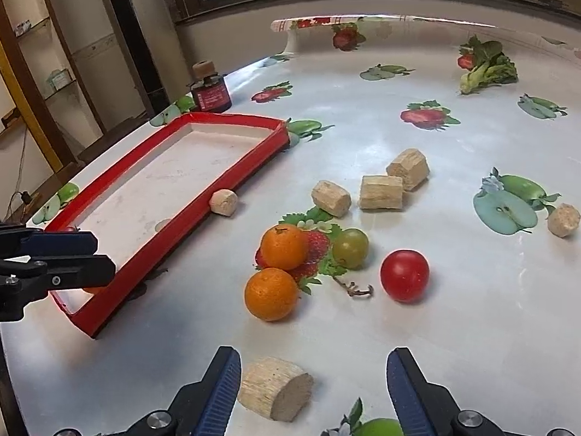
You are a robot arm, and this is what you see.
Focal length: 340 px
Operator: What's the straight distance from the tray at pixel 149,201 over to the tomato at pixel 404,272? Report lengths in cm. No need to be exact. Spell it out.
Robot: Thirty centimetres.
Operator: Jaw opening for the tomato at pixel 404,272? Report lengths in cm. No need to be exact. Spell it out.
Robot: Three centimetres.
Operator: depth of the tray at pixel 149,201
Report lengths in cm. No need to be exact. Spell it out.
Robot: Thirty-five centimetres.
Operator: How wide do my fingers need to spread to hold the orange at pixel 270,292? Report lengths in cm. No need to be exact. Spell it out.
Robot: Three centimetres.
